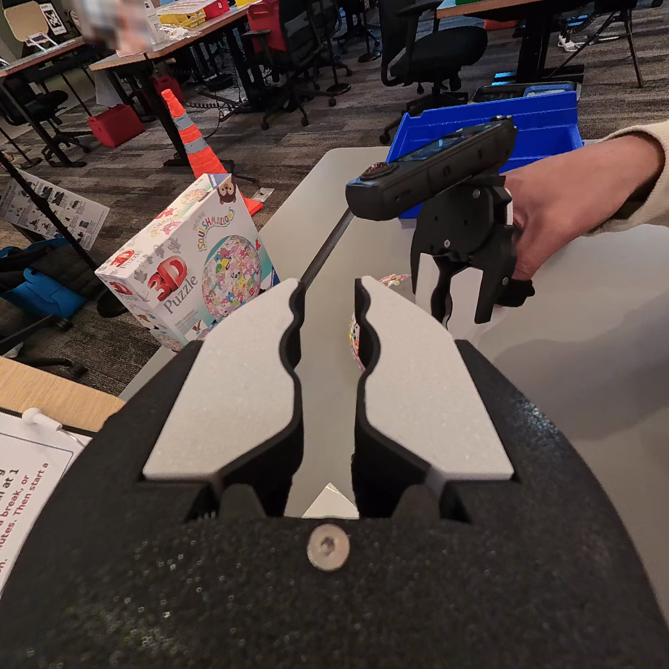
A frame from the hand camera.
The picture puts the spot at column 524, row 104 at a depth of 56.5 centimetres.
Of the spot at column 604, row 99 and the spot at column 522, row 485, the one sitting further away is the spot at column 604, row 99.
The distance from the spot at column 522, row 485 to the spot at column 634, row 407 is 37.5 centimetres.
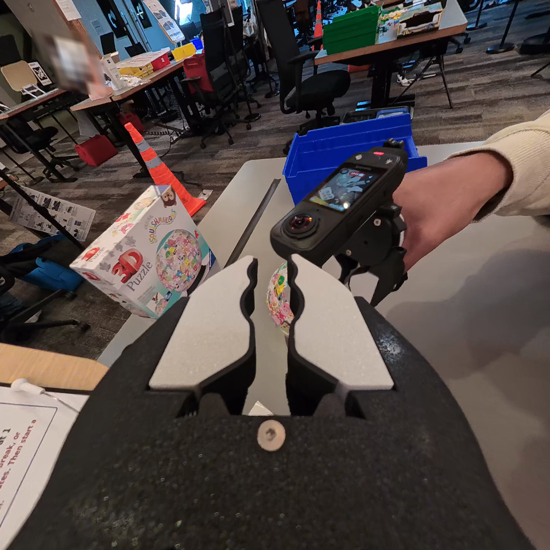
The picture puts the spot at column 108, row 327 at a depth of 141.9 centimetres.
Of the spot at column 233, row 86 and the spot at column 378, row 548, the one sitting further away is the spot at column 233, row 86.
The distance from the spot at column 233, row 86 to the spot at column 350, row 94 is 140.3 centimetres.
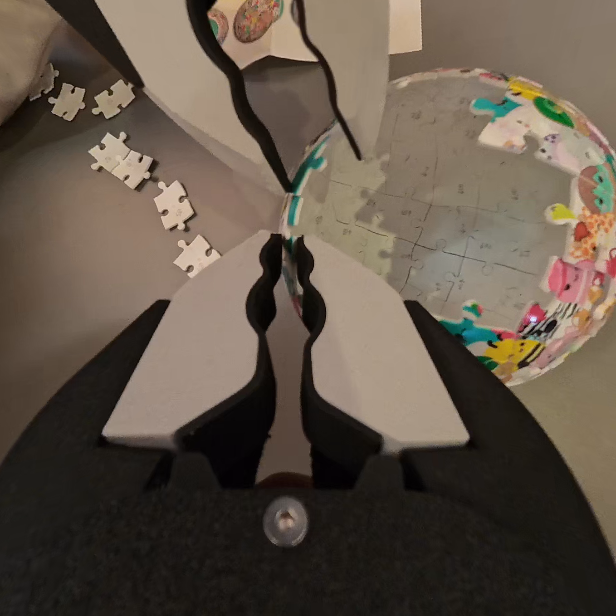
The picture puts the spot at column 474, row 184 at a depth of 10.0 centimetres.
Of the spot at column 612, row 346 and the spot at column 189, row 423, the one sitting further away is the spot at column 612, row 346.
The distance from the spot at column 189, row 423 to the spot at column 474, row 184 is 9.3 centimetres.
